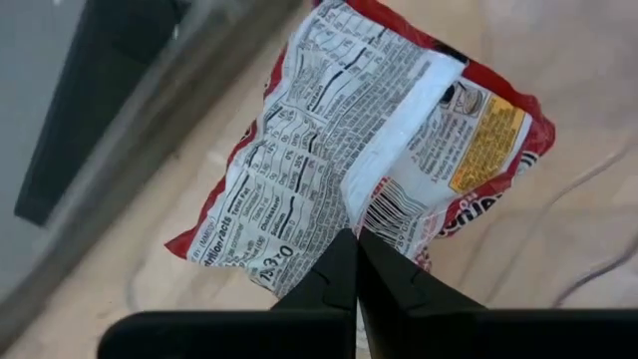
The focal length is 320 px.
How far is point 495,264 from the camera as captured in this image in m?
0.216

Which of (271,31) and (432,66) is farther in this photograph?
(271,31)

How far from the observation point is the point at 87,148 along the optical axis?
0.656ft

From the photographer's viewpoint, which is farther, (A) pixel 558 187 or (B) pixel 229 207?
(A) pixel 558 187

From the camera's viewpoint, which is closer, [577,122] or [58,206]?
[58,206]

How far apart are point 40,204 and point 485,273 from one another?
287 millimetres

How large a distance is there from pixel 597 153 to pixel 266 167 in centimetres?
23.4

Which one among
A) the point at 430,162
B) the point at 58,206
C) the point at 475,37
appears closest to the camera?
the point at 430,162

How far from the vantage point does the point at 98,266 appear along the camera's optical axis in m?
0.203

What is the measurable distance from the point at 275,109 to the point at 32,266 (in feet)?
0.607

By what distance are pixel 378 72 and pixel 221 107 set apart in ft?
0.414

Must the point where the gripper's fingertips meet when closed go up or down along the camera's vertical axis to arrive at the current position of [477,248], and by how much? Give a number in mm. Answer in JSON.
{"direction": "down", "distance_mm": 25}

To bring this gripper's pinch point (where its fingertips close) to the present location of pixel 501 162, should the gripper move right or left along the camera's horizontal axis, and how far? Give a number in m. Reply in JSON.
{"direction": "right", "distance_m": 0.051}

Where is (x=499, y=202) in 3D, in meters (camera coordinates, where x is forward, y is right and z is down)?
(0.217, 0.121, 0.013)

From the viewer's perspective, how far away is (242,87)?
8.22 inches

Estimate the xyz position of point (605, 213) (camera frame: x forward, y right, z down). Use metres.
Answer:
(0.220, 0.195, 0.021)

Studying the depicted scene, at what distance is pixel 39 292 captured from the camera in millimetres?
197

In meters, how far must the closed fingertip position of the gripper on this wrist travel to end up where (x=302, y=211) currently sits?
0.020

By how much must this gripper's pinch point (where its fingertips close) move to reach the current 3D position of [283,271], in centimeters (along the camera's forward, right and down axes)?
(0.5, -2.4, 1.2)

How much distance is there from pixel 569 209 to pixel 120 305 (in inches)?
11.97

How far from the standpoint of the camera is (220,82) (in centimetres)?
20.4

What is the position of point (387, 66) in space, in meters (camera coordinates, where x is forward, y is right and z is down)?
(0.115, 0.023, -0.042)

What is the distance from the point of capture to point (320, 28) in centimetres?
12.2

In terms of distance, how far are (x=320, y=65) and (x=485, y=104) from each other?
60mm

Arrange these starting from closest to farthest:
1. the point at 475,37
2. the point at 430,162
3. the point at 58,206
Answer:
the point at 430,162, the point at 58,206, the point at 475,37

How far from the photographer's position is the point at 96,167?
188 millimetres

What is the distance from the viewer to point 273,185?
4.67 inches
